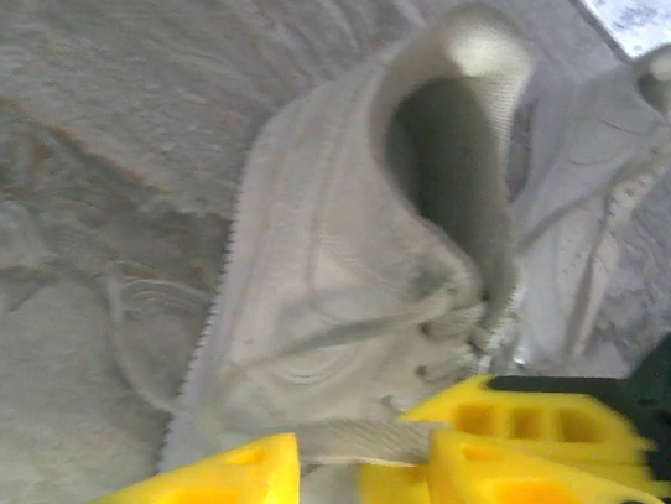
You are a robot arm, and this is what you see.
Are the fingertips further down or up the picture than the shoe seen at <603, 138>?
In the picture, the fingertips appear further down.
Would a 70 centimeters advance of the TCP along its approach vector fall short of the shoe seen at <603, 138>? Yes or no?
No
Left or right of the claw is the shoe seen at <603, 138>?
Easy: right.
